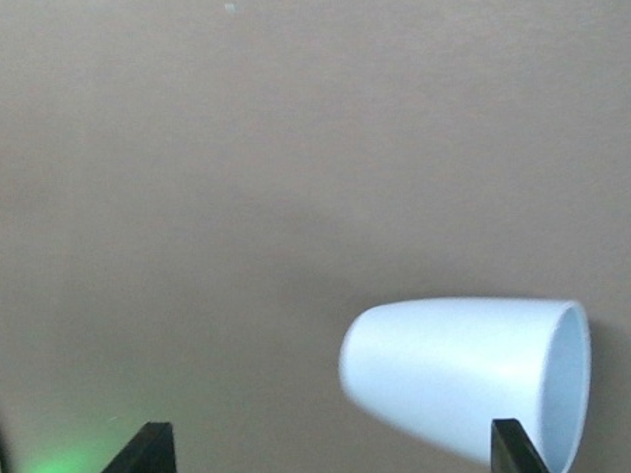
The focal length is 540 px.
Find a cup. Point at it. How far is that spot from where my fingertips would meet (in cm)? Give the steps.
Where the fingertips would meet: at (335, 456), depth ≈ 16.4 cm
Cup: at (438, 367), depth ≈ 23.8 cm
Forward = object depth − fingertip depth = 23.8 − 16.4 = 7.4 cm
Right of the fingertips ≈ 4.1 cm
Down from the fingertips ≈ -1.1 cm
Straight-line distance = √(forward² + right² + down²) = √(7.4² + 4.1² + (-1.1)²) = 8.5 cm
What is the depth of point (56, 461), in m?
0.509
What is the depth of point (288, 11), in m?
0.347
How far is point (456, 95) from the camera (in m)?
0.295
